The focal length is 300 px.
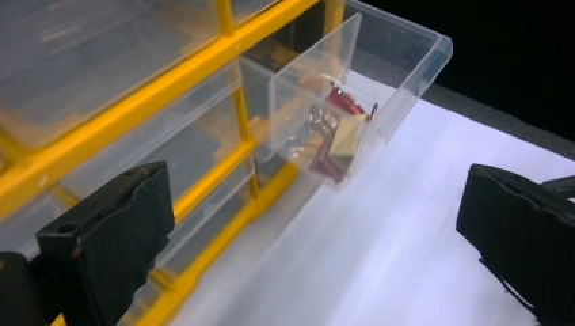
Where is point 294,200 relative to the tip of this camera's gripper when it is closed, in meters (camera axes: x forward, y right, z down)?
(0.240, -0.001, 0.037)

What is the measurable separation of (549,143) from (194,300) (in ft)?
4.371

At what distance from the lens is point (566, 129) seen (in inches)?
41.74

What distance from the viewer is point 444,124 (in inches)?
16.96

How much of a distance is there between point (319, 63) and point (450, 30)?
1114 millimetres

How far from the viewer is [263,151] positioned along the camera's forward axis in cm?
26.5

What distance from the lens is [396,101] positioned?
169 mm

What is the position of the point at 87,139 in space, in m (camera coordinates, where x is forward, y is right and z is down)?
(0.132, -0.091, -0.011)

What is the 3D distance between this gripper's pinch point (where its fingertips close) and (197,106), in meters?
0.095

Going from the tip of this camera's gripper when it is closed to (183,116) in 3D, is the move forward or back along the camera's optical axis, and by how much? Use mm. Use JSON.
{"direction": "forward", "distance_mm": 54}

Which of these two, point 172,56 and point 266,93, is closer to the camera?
point 172,56

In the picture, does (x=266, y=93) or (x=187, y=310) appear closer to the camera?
(x=266, y=93)

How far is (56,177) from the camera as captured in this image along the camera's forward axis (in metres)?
0.128

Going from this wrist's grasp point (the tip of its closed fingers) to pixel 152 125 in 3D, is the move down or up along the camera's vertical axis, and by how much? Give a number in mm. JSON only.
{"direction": "up", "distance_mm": 28}

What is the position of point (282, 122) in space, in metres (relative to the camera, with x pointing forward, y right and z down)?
(0.212, -0.003, -0.029)

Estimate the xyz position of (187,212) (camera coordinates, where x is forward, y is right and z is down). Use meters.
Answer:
(0.221, -0.075, 0.037)

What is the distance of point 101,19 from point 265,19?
100 mm

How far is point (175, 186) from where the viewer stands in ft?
0.683

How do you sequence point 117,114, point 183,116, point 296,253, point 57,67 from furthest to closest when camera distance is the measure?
1. point 296,253
2. point 183,116
3. point 117,114
4. point 57,67

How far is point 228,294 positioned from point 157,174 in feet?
0.801

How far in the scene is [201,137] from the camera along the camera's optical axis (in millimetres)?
206

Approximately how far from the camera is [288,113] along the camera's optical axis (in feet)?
0.665

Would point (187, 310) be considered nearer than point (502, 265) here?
No

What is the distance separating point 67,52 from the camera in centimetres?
11.9

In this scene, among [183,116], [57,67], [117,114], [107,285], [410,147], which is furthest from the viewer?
[410,147]

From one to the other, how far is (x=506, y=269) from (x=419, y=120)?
39.6cm

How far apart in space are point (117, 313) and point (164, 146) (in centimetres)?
13.0
